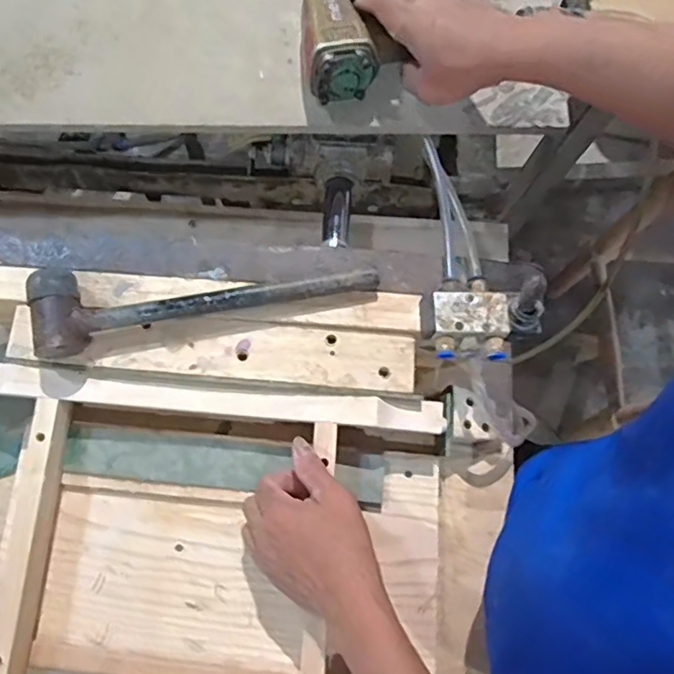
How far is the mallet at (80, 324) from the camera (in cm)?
55.4
